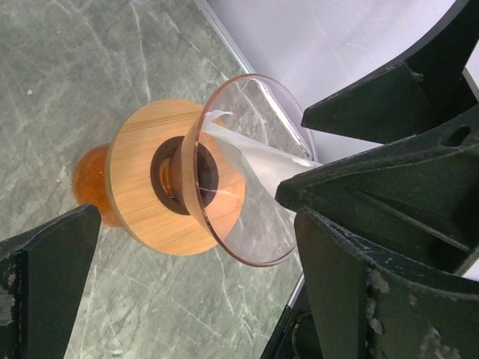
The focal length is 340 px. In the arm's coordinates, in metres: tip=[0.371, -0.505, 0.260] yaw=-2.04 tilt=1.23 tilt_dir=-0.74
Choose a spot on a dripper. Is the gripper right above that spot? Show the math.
Dripper: pixel (168, 176)
Going straight down, the gripper lands at: (57, 234)
Error right in the image ≈ 0.039 m
Error up in the image ≈ 0.039 m
Image right, in the arm's axes = (cos(yaw), sin(yaw)) = (cos(-2.04), sin(-2.04)) = (-0.452, -0.892)
Image up, in the arm's axes = (-sin(yaw), cos(yaw)) = (0.892, -0.452)
Move = error right × image right + error up × image up = 0.039 × (-0.452, -0.892) + 0.039 × (0.892, -0.452) = (0.017, -0.052) m
Goal = tip + move = (0.371, -0.505) + (0.017, -0.052) = (0.388, -0.557) m
Length of the move = √(0.017² + (-0.052)²) = 0.055 m
Lined up (within 0.02 m)? 0.055 ≥ 0.02, so no
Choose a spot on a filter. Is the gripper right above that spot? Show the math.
Filter: pixel (255, 157)
Going straight down, the gripper lands at: (57, 234)
Error right in the image ≈ 0.041 m
Error up in the image ≈ 0.033 m
Image right, in the arm's axes = (cos(yaw), sin(yaw)) = (cos(-2.04), sin(-2.04)) = (-0.452, -0.892)
Image up, in the arm's axes = (-sin(yaw), cos(yaw)) = (0.892, -0.452)
Move = error right × image right + error up × image up = 0.041 × (-0.452, -0.892) + 0.033 × (0.892, -0.452) = (0.011, -0.051) m
Goal = tip + move = (0.371, -0.505) + (0.011, -0.051) = (0.382, -0.556) m
Length of the move = √(0.011² + (-0.051)²) = 0.052 m
Lined up (within 0.02 m)? 0.052 ≥ 0.02, so no
